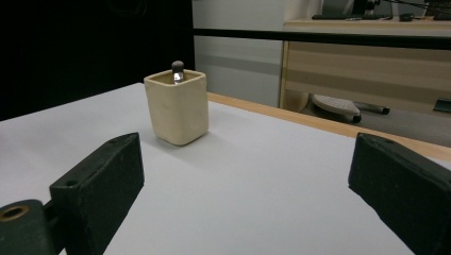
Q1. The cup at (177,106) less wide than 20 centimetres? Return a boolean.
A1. True

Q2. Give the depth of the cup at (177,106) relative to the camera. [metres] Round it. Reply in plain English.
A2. The z-distance from the camera to the cup at (177,106) is 0.34 metres.

